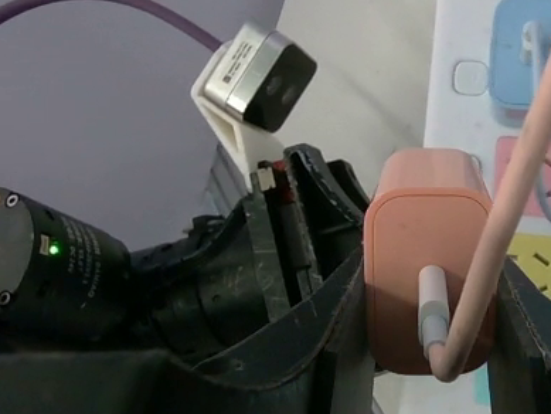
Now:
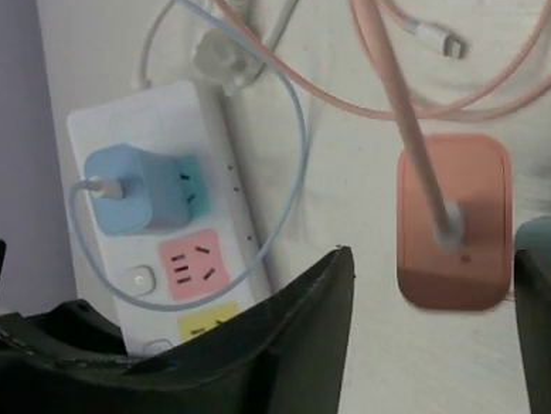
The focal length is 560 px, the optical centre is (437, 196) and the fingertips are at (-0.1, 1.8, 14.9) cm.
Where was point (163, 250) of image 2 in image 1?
[501, 146]
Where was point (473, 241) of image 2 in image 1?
out of view
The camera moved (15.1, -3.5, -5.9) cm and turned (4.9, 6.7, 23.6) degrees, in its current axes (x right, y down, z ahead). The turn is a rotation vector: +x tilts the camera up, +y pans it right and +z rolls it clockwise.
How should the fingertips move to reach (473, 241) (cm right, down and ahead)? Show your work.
Match in image 1: out of view, so can't triangulate
Estimated depth ~ 13.1 cm
Right of the camera = (x - centre x) * depth / focal length = (473 - 437) * 13.1 / 560 = 0.8 cm
Down from the camera = (y - centre y) * depth / focal length = (241 - 196) * 13.1 / 560 = 1.1 cm
From the fingertips = (right, down, depth) - fingertips = (0.8, 1.1, 13.1) - (-0.1, 1.8, 14.9) = (0.9, -0.7, -1.8) cm
Between the fingers? no
